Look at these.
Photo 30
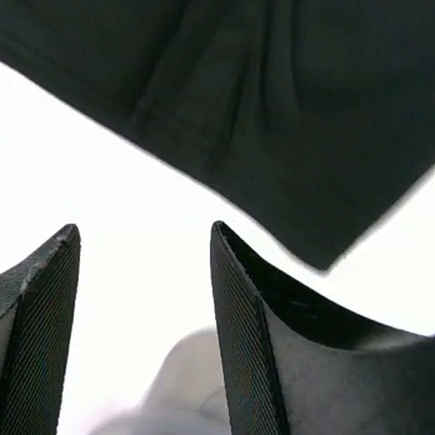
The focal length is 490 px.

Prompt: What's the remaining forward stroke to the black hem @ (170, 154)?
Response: Approx. 6.7 cm

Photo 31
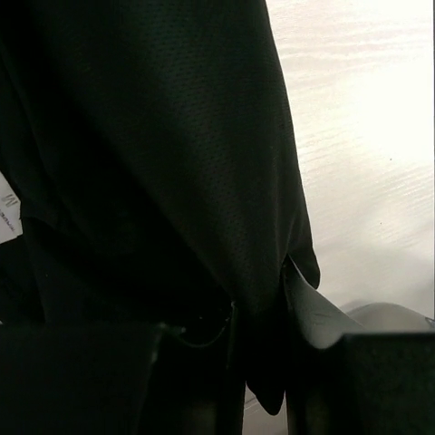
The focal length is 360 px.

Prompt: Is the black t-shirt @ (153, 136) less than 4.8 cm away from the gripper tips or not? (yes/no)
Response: No

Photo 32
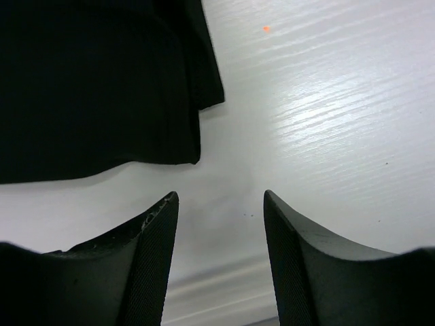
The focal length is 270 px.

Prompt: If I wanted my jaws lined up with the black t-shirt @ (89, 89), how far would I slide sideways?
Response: 7.4 cm to the left

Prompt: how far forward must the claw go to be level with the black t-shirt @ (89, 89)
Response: Approx. 4.9 cm

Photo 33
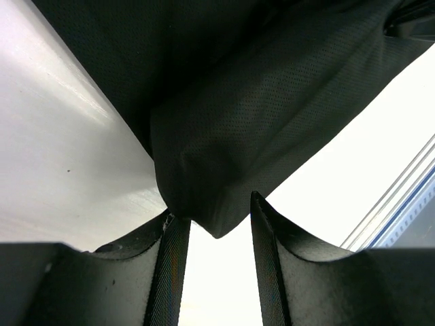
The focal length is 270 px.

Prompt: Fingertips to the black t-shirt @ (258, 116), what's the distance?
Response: Approx. 5.1 cm

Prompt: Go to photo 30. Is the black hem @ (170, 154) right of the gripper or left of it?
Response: Right

